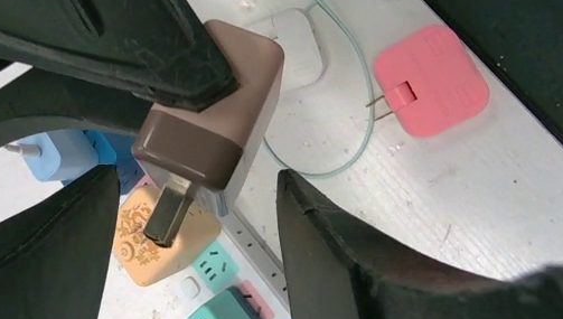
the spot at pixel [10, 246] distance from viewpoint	8 centimetres
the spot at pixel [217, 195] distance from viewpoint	12 centimetres
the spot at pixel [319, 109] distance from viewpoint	37 centimetres
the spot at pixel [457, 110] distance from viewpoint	32 centimetres
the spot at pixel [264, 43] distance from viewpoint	13 centimetres
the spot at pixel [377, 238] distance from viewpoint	10 centimetres
